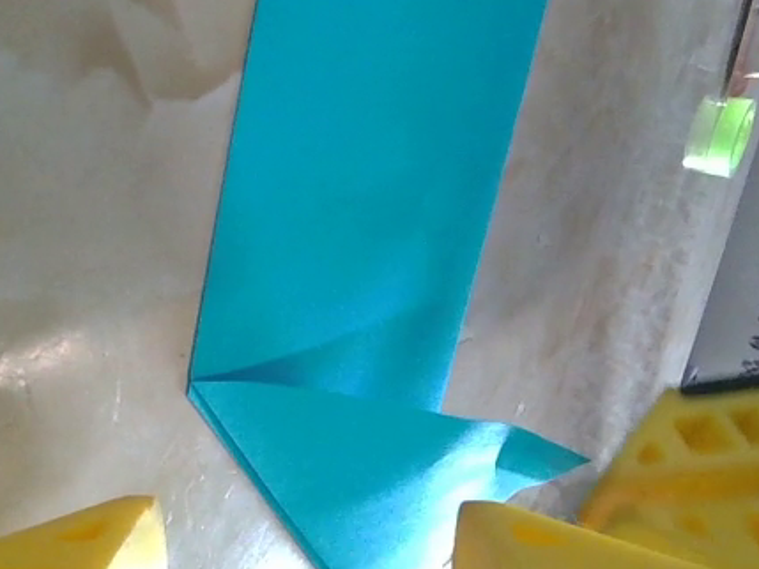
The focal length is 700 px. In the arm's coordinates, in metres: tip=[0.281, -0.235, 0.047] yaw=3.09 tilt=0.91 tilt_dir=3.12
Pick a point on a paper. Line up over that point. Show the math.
Paper: pixel (398, 7)
Spot straight below the gripper: (149, 438)
Gap right in the image ≈ 0.063 m
Gap up in the image ≈ 0.062 m
Image right, in the arm's axes = (cos(yaw), sin(yaw)) = (cos(3.09), sin(3.09)) = (-0.999, 0.052)
Image up, in the arm's axes = (-sin(yaw), cos(yaw)) = (-0.052, -0.999)
Move = gap right × image right + gap up × image up = 0.063 × (-0.999, 0.052) + 0.062 × (-0.052, -0.999) = (-0.066, -0.059) m
New position = tip + move = (0.281, -0.235) + (-0.066, -0.059) = (0.215, -0.294) m
Distance to move = √((-0.066)² + (-0.059)²) = 0.089 m
Lined up before moving (within 0.02 m)? 0.089 ≥ 0.02, so no
